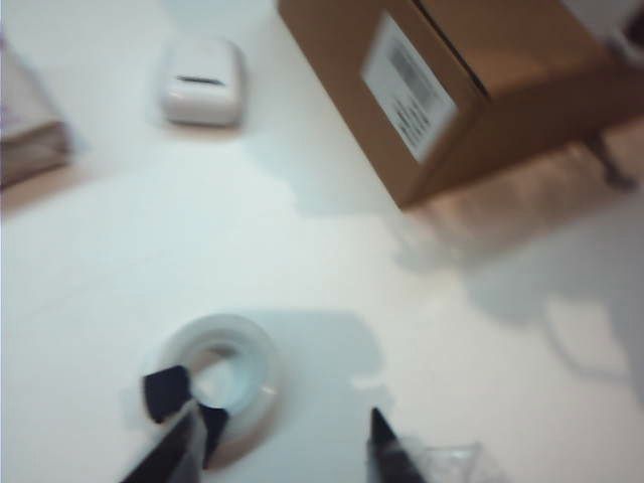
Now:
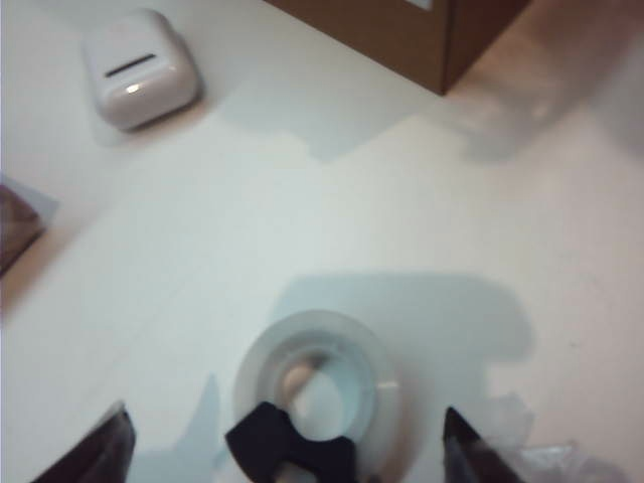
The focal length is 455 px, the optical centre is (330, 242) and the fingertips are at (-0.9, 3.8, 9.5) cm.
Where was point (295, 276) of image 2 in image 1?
[240, 289]
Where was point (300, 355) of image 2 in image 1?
[218, 344]
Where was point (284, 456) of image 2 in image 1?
[176, 407]
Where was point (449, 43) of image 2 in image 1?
[420, 184]
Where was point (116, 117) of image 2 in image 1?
[168, 109]
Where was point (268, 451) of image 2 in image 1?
[167, 399]
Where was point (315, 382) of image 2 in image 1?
[218, 366]
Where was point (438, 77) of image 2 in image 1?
[404, 200]
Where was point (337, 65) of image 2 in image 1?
[344, 155]
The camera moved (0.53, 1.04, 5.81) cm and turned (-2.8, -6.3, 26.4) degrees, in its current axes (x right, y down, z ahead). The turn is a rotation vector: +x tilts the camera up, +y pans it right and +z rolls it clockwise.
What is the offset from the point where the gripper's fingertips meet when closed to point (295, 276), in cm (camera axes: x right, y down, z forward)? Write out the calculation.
Same point in image 1: (240, 289)
Lens distortion: small
With the camera's turn undone = (240, 289) rotated by (2.8, 6.3, -26.4) degrees = (314, 290)
Shift in x = 314 − 295 = 19 px
Pixels from centre = 314 − 330 = -16 px
Depth = (focal length × move right − pixels from centre × move ahead) / shift = (455 × 0.53 − (-16) × 5.81) / 19 = (241.15 − (-92.96)) / 19 = 334.11 / 19 = 17.6 cm
Right of the camera = (x − centre x) × depth / focal length = (295 − 330) × 17.6 / 455 = -1.4 cm
Down from the camera = (y − centre y) × depth / focal length = (276 − 242) × 17.6 / 455 = 1.3 cm
From the fingertips = (right, down, depth) − fingertips = (-1.4, 1.3, 17.6) − (-0.9, 3.8, 9.5) = (-0.5, -2.5, 8.1) cm
Would the fingertips close on that exact spot? no
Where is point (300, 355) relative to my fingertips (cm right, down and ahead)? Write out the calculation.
Same point in image 1: (218, 344)
Lens distortion: small
With the camera's turn undone = (218, 344) rotated by (2.8, 6.3, -26.4) degrees = (319, 347)
Shift in x = 319 − 300 = 19 px
Pixels from centre = 319 − 330 = -11 px
Depth = (focal length × move right − pixels from centre × move ahead) / shift = (455 × 0.53 − (-11) × 5.81) / 19 = (241.15 − (-63.91)) / 19 = 305.06 / 19 = 16.1 cm
Right of the camera = (x − centre x) × depth / focal length = (300 − 330) × 16.1 / 455 = -1.1 cm
Down from the camera = (y − centre y) × depth / focal length = (355 − 242) × 16.1 / 455 = 4.0 cm
From the fingertips = (right, down, depth) − fingertips = (-1.1, 4.0, 16.1) − (-0.9, 3.8, 9.5) = (-0.2, 0.2, 6.6) cm
Would the fingertips close on that exact spot? no
